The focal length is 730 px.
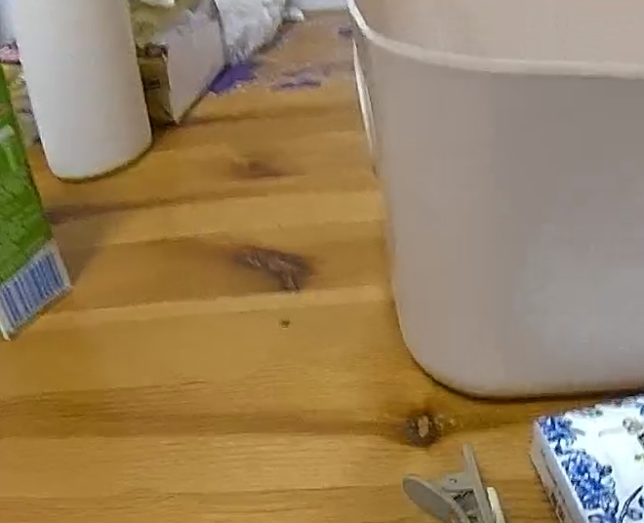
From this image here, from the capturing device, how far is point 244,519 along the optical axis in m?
0.204

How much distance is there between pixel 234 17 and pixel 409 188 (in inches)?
14.54

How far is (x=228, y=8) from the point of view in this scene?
1.651 ft

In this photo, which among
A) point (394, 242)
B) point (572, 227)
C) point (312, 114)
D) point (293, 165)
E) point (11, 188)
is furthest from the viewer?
point (312, 114)

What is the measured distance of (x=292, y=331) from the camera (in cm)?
27.2

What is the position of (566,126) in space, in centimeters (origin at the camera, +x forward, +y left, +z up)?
(15.5, -5.3, 3.2)

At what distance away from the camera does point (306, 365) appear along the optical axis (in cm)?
25.5

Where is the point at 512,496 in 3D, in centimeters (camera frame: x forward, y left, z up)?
(19.7, -5.4, -6.8)

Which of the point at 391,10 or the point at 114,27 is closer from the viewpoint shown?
the point at 391,10

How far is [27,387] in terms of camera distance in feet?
0.874

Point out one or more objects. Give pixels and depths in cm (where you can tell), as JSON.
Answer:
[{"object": "table", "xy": [105, 404], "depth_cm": 25.3}, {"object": "hair clip", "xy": [462, 502]}]

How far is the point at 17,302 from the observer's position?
29.0cm

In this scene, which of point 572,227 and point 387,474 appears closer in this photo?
point 572,227

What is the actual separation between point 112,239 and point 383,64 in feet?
0.694

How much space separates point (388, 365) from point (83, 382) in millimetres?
115

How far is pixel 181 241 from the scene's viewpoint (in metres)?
0.334

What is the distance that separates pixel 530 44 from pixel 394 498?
0.233 metres

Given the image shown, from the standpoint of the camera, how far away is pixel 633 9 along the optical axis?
1.058ft
